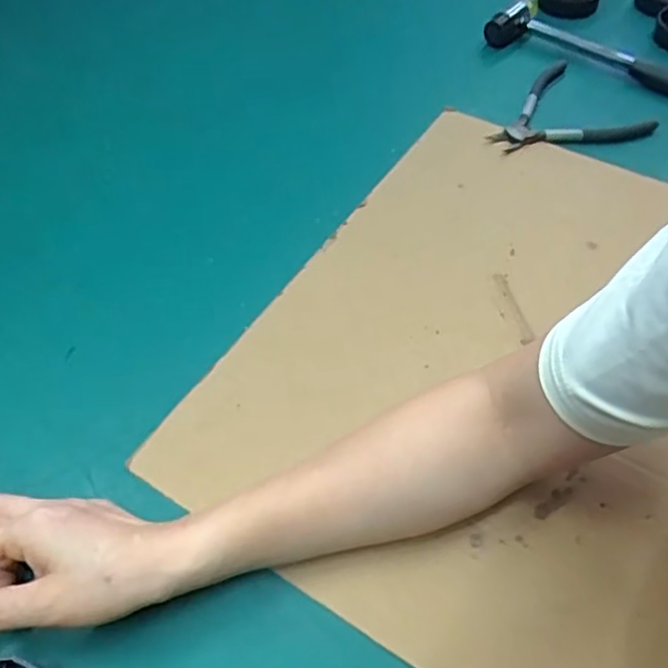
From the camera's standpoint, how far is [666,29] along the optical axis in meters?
0.642

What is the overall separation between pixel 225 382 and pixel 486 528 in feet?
0.649

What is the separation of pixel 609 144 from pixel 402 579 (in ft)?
1.382

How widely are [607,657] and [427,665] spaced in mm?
96

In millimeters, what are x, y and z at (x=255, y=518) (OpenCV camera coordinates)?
(-42, 98, 352)

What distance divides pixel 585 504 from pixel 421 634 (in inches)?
4.97

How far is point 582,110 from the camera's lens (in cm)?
59.4

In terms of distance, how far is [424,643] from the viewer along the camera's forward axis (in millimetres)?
354

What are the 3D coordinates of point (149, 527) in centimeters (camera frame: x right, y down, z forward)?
(-10.1, 10.5, 36.2)

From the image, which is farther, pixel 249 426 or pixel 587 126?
pixel 587 126

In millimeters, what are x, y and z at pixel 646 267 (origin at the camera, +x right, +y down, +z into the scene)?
(145, -31, 294)

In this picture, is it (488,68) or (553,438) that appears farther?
(488,68)

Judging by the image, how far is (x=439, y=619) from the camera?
0.361m

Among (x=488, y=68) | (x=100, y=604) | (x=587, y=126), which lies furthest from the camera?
(x=488, y=68)

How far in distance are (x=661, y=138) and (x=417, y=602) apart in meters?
0.456

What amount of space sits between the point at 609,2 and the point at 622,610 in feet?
2.057

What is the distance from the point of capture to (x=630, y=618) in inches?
13.88

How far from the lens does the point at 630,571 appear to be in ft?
1.199

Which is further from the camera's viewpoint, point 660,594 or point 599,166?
point 599,166

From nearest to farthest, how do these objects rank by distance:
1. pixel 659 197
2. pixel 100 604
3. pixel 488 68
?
1. pixel 100 604
2. pixel 659 197
3. pixel 488 68

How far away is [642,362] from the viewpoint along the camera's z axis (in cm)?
29.1

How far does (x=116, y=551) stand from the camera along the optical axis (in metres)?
0.342

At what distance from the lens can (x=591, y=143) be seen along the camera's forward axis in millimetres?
573
